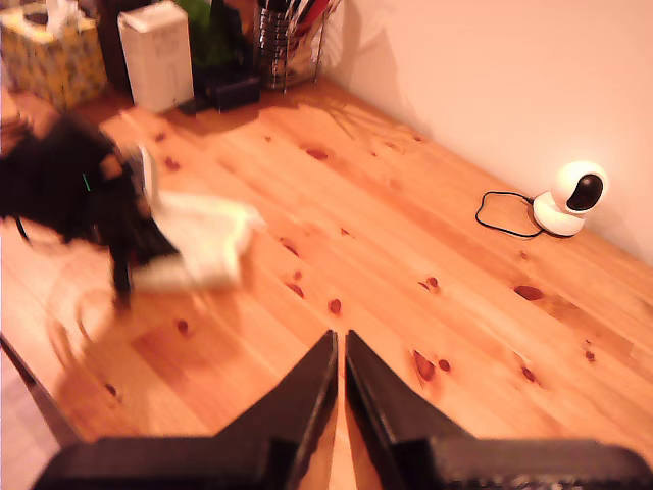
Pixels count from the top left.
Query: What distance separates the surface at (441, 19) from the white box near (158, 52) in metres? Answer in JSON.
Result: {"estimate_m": 0.483}
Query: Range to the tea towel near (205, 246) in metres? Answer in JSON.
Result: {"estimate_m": 0.608}
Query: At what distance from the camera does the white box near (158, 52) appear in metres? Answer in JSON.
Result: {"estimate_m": 0.767}
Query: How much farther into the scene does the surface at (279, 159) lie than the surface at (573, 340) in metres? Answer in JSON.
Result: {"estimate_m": 0.167}
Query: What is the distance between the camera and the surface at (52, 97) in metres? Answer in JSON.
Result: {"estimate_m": 0.766}
